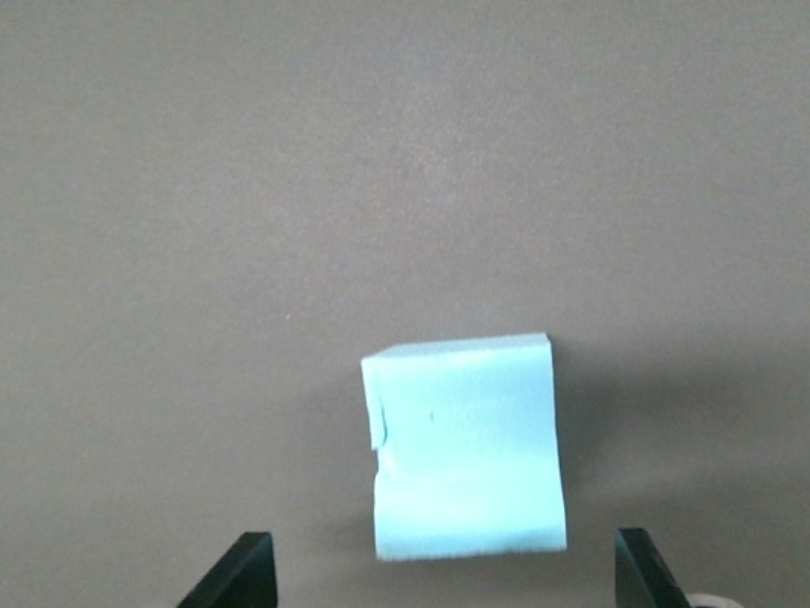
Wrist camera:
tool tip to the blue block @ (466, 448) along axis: 0.6 centimeters
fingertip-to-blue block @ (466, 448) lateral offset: 0.5 centimeters to the right
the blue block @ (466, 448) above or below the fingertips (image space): Above
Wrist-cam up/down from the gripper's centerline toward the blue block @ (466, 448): Up
